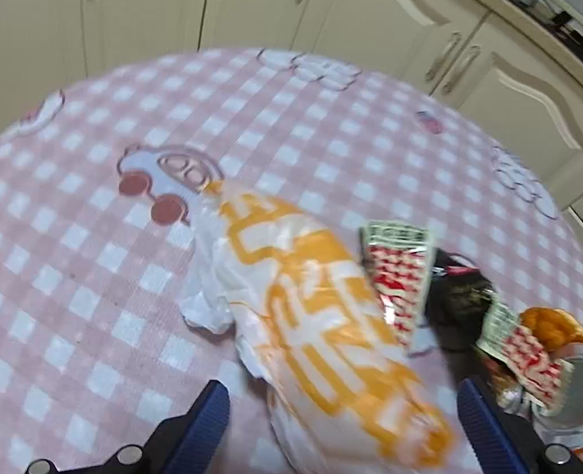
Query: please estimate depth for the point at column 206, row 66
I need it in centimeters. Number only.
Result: 22.8
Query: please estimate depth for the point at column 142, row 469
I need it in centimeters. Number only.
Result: 6.3
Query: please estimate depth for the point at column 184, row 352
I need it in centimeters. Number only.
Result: 12.9
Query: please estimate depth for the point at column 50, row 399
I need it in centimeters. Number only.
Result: 10.5
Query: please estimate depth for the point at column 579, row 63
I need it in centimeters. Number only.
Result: 43.0
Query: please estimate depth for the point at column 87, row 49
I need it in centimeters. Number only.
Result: 77.3
